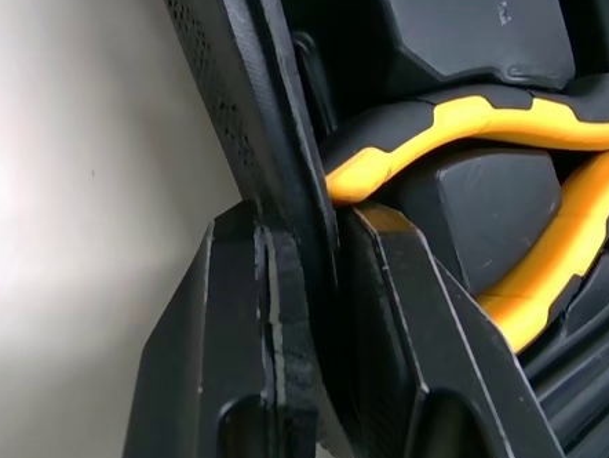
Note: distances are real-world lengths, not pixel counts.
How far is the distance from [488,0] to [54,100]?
0.082 m

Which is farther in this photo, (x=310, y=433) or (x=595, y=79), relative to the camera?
(x=595, y=79)

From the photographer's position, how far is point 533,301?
0.342ft

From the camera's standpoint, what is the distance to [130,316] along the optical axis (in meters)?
0.094

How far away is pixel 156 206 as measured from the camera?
0.096 metres

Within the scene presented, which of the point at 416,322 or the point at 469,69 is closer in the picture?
the point at 416,322

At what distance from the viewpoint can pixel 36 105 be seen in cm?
8.6

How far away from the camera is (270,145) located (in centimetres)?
7.5

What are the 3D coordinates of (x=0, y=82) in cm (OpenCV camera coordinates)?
(-4.9, -2.4, 8.4)

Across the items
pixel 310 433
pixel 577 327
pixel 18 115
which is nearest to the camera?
pixel 310 433

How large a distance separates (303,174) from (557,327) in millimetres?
71

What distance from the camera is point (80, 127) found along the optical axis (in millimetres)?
90

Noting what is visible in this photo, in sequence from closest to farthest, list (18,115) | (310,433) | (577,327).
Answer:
(310,433) < (18,115) < (577,327)

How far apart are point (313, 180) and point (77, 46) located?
49 millimetres

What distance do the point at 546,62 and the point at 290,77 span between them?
0.066 metres

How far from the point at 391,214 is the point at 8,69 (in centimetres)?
6.6

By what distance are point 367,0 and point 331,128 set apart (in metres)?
0.024

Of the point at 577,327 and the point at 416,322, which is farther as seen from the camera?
the point at 577,327

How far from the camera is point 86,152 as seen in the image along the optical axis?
9.0cm

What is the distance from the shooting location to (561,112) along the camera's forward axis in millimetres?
108

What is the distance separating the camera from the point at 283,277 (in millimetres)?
70

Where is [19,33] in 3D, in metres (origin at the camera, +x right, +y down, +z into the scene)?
(-0.047, -0.032, 0.086)

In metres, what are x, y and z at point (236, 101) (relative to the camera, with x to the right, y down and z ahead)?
(-0.010, -0.019, 0.079)
